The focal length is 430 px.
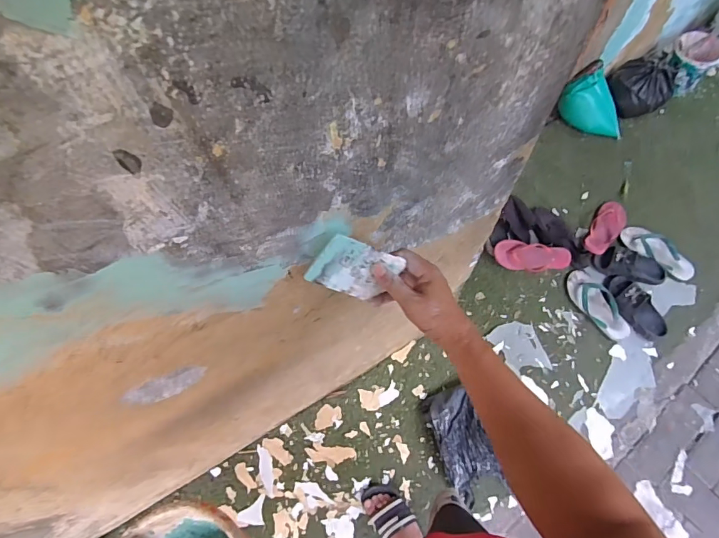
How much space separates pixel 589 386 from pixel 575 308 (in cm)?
24.9

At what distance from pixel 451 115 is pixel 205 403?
65.2 centimetres

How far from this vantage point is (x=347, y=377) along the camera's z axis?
4.284 feet

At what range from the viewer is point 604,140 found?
1.727m

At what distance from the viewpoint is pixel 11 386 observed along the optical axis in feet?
1.372

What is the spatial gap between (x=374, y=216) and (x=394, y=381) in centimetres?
92.9

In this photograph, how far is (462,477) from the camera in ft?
4.083

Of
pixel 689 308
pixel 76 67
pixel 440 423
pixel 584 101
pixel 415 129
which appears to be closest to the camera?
pixel 76 67

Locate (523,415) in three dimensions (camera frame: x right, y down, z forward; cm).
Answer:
(16.4, 14.7, 43.2)

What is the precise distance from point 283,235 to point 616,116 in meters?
1.777

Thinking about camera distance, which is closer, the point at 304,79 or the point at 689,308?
the point at 304,79

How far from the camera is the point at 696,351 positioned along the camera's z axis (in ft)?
4.581

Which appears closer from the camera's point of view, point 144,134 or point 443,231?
point 144,134

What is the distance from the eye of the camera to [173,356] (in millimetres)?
558

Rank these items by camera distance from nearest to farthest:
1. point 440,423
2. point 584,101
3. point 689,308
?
point 440,423, point 689,308, point 584,101

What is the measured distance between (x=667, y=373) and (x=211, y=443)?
1.378 meters

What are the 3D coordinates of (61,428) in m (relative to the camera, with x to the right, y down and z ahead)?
(-0.389, 0.208, 0.562)

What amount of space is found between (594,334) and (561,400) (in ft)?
0.791

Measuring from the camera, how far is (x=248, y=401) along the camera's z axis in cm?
92.6

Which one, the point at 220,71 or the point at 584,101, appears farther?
the point at 584,101

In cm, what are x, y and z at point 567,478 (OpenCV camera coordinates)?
(19.0, 19.2, 39.4)

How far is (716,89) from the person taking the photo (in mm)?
1889

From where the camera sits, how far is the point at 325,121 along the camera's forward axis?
353 millimetres
